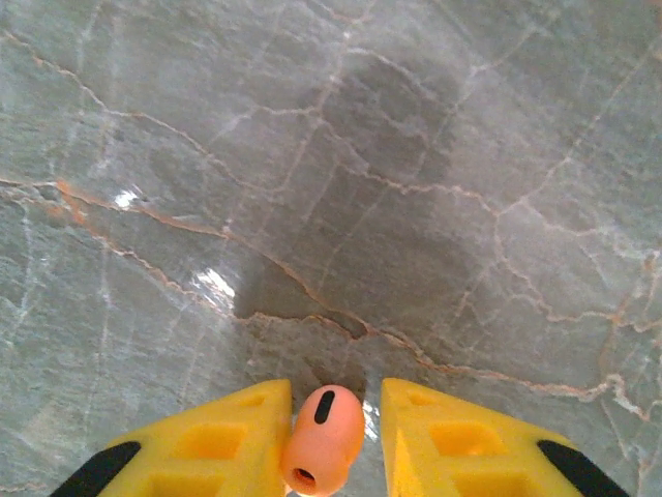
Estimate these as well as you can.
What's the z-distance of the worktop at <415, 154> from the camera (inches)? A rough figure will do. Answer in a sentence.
The z-distance from the camera to the worktop at <415, 154> is 3 in.
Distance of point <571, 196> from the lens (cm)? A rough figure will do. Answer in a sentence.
Seen from the camera, point <571, 196> lies at a depth of 8 cm.
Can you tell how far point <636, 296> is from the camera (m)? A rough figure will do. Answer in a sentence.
The depth of point <636, 296> is 0.08 m.
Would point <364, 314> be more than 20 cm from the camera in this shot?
No
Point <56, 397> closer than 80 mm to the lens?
No
